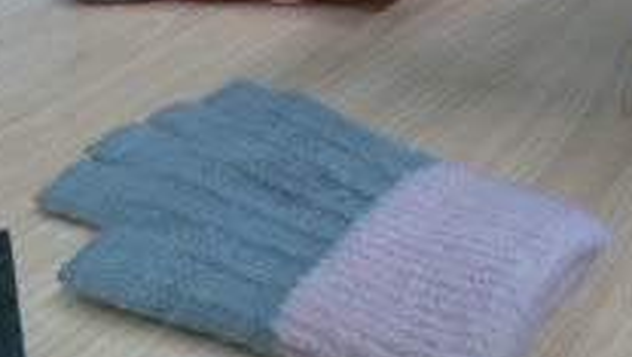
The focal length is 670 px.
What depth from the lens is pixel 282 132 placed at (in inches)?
9.05

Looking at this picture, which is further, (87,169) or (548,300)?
(87,169)

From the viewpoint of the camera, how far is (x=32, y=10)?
0.37 m

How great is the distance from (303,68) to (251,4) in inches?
3.24

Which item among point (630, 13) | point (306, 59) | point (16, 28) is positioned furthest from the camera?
point (16, 28)

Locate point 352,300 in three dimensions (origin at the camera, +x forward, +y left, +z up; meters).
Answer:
(0.154, -0.008, -0.029)

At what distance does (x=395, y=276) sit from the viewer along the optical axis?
156mm

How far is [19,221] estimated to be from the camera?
8.27 inches

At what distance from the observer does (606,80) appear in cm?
27.0

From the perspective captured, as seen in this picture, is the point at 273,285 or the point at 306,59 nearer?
the point at 273,285

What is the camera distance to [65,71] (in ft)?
0.98

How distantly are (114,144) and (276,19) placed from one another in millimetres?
135

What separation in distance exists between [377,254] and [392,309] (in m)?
0.02

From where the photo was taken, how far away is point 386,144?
22.4 centimetres

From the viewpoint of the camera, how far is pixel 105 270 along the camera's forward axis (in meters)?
0.18

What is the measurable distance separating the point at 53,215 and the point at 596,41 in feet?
0.77

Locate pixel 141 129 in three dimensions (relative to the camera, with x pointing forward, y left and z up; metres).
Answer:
(0.238, 0.063, 0.017)

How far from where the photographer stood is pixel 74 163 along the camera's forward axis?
0.778ft

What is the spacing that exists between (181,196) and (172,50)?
130mm

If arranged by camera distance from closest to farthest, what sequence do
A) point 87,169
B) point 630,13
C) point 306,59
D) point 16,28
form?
point 87,169 < point 306,59 < point 630,13 < point 16,28

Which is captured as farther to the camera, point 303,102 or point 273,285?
point 303,102

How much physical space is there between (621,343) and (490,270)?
0.04 m

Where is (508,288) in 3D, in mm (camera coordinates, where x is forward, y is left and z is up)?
(147, -42, -24)
